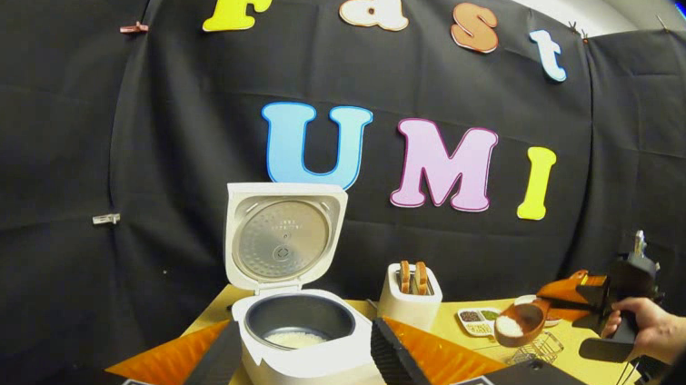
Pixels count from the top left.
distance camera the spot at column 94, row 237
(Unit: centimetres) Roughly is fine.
64 cm
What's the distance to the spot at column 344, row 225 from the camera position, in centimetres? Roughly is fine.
90 cm
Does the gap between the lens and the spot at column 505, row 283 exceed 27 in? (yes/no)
Yes
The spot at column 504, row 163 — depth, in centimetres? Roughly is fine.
92 cm
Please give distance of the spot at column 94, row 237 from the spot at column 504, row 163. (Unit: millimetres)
1395 mm
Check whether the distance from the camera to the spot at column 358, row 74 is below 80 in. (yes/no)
Yes
